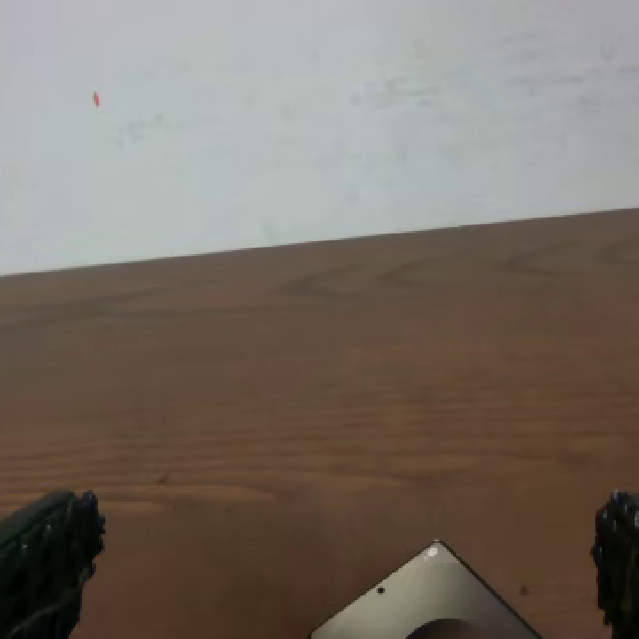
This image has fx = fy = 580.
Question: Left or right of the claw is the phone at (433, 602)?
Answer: Pretty sure it's right.

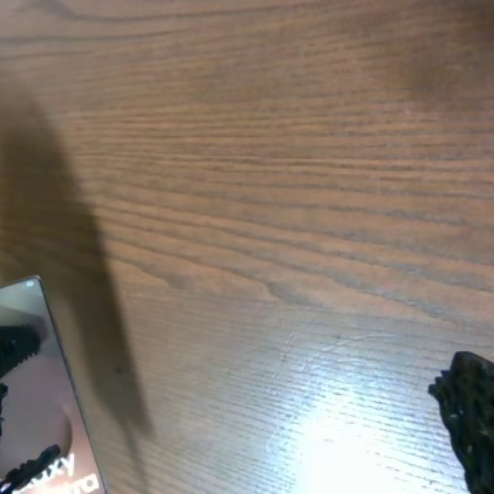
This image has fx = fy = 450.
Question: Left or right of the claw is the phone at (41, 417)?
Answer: Pretty sure it's left.

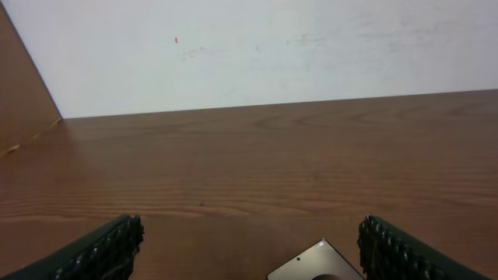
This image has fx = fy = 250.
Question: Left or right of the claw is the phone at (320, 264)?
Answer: Pretty sure it's right.

